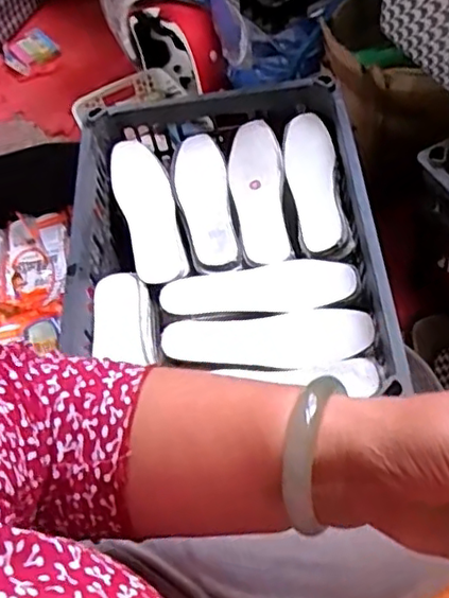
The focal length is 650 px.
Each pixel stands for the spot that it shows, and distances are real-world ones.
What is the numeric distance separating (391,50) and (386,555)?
2.540 ft

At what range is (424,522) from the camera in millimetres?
283

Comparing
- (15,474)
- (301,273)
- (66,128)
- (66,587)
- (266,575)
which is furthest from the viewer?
(66,128)

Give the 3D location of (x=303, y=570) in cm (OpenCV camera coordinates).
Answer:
(4.7, 16.2, 38.8)

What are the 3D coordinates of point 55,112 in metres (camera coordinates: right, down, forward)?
(-0.342, -0.380, 1.342)

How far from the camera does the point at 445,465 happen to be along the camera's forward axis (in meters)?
0.254

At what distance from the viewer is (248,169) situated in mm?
868

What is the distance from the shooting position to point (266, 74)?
1.064 metres

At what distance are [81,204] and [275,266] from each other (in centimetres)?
25.0

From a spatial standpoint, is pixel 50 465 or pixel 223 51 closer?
pixel 50 465

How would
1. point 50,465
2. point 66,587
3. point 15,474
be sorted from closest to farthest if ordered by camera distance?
point 66,587 < point 15,474 < point 50,465

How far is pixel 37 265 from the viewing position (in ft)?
3.490

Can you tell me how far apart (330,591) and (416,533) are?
0.117 metres

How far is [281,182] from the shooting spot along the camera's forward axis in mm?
853

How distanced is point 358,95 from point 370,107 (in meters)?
0.026

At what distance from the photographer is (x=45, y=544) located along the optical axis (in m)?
0.257

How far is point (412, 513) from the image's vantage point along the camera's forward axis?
0.929 ft

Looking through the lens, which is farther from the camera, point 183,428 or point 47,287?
point 47,287

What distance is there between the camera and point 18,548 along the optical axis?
0.804 feet

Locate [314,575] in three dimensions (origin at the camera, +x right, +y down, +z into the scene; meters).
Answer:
(0.054, 0.163, 0.385)

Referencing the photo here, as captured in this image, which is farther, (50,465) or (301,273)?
(301,273)

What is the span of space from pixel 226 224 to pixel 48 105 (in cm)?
72.2

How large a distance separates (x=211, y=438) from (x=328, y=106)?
654 mm
